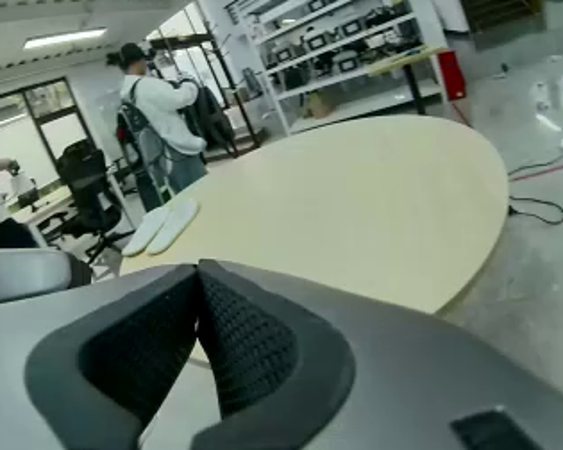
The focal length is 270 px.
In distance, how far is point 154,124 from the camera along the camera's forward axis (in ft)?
4.454

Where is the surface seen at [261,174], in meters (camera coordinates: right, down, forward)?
(-0.068, -0.183, 1.003)

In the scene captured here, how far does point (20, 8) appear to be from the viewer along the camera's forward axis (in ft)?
4.331

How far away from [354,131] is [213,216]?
2.069 ft

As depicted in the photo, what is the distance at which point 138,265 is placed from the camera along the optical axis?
68.5 centimetres

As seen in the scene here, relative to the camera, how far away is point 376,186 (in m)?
0.704

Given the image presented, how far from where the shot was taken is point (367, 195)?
27.09 inches

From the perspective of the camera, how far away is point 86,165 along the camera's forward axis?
6.312 feet

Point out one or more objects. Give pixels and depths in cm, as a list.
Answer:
- slippers [158, 224]: 83.8 cm

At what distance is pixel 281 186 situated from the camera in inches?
34.41

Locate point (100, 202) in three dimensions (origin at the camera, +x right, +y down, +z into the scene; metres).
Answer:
(-1.587, -0.108, 2.113)

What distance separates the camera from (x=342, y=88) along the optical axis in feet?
11.305
